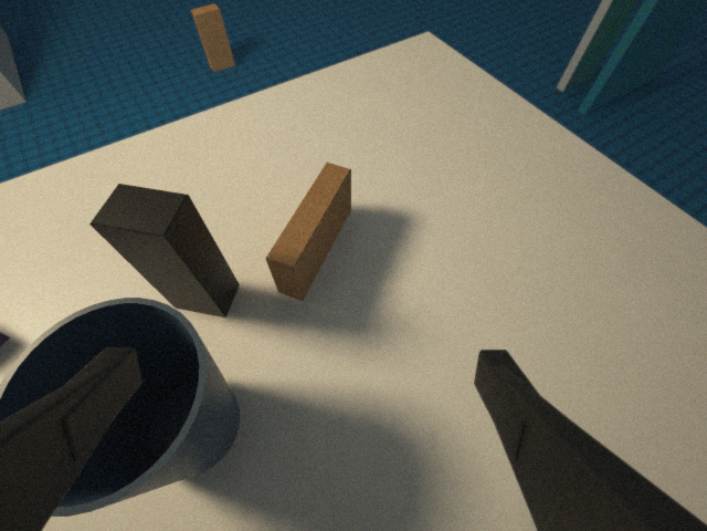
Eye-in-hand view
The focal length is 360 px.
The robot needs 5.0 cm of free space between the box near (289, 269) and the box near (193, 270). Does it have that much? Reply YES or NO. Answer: NO
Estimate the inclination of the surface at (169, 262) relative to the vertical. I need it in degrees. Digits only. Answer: 0
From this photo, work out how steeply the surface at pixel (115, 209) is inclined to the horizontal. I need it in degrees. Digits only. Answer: 0
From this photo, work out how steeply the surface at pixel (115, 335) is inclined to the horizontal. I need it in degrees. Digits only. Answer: 83
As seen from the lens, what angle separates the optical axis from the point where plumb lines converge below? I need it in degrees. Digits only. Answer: 31
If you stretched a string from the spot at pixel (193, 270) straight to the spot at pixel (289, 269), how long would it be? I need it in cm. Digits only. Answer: 6.1
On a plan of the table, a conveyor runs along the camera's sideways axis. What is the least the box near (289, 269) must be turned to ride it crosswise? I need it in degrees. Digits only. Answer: 22
